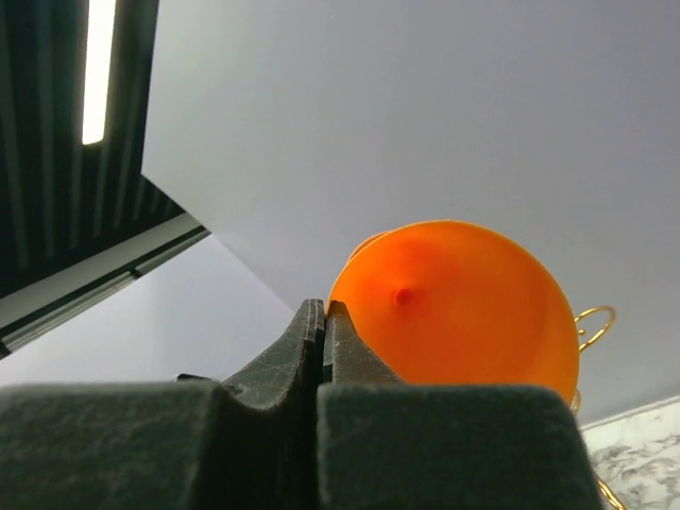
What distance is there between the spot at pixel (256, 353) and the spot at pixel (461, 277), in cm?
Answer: About 91.5 cm.
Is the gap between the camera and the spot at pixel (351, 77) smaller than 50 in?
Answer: Yes.
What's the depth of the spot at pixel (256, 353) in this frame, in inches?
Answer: About 40.3 in.
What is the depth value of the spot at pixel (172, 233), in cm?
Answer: About 348.7 cm.
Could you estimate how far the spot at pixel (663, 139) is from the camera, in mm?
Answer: About 537 mm.
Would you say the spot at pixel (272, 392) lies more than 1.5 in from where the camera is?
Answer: Yes.
